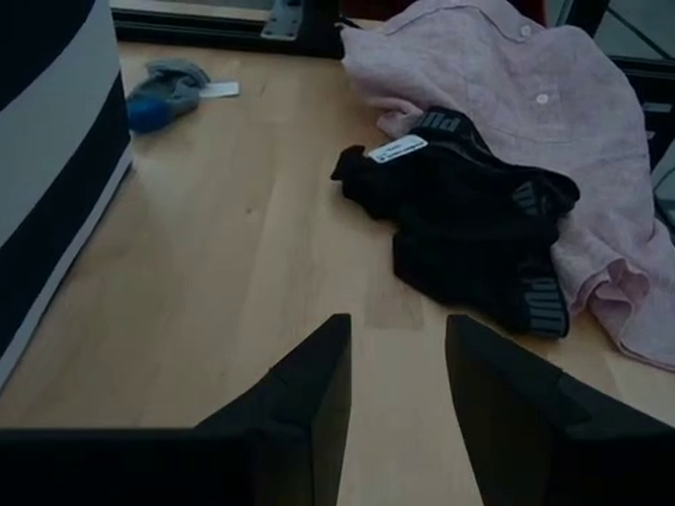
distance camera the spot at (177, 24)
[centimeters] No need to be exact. 67 centimeters
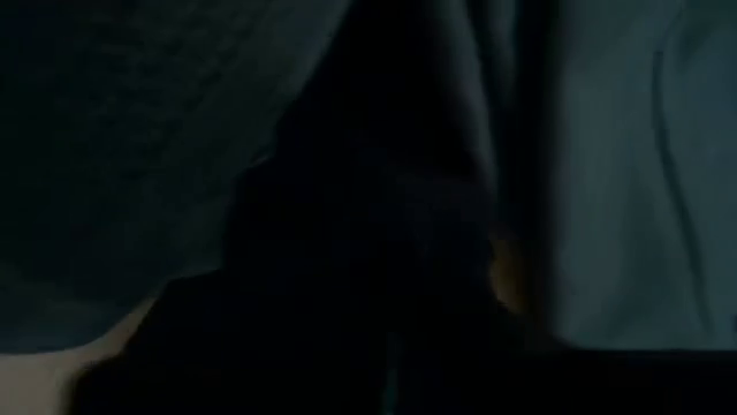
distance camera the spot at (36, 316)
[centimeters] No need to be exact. 8 centimeters
